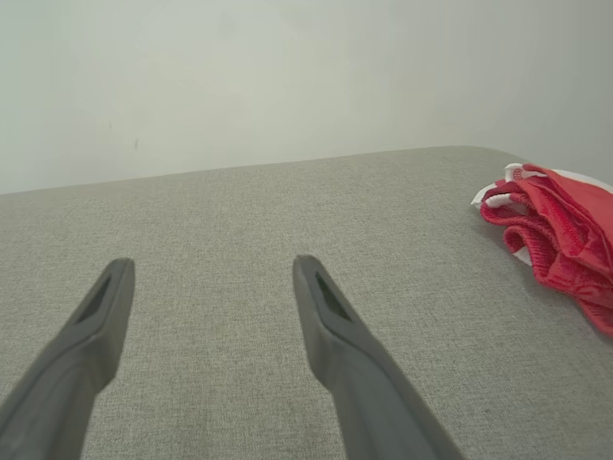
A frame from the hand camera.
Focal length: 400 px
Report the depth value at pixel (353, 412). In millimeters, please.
72 millimetres
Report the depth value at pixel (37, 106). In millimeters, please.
559 millimetres
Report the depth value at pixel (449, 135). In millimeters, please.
689 millimetres
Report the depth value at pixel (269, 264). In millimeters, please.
289 millimetres
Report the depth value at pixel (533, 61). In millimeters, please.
655 millimetres
